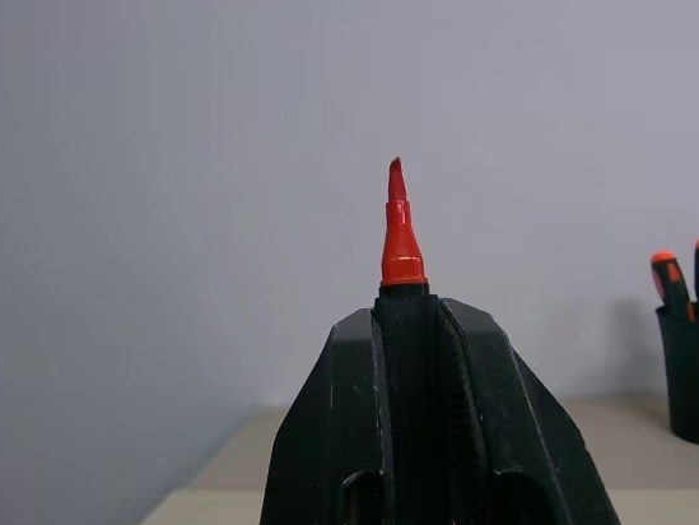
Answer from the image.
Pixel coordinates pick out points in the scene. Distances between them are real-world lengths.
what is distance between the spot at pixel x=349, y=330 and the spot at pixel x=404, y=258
0.022 m
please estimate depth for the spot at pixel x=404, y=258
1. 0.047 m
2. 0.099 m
2
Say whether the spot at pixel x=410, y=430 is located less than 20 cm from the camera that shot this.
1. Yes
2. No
1
